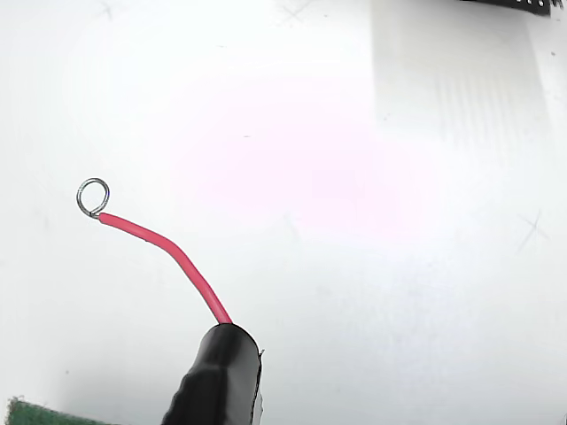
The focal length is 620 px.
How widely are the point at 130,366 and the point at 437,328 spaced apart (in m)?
0.13

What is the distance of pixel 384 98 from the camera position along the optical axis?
29.3 cm

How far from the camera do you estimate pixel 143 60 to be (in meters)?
0.31

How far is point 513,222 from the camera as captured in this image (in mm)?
266

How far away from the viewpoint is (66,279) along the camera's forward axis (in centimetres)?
25.9

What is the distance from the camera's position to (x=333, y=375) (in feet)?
0.79

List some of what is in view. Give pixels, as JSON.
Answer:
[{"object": "black sleeve", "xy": [217, 377]}, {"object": "ring", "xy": [94, 197]}]

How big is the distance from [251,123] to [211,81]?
0.112ft

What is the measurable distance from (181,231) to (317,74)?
102 millimetres

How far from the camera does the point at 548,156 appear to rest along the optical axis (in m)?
0.28

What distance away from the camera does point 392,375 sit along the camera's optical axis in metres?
0.24

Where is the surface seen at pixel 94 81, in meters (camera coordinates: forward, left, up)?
(0.306, 0.111, 0.072)

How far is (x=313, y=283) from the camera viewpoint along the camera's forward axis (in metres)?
0.26

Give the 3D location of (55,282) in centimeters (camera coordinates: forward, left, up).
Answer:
(25.9, 11.3, -3.1)

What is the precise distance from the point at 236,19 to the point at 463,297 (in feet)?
0.61
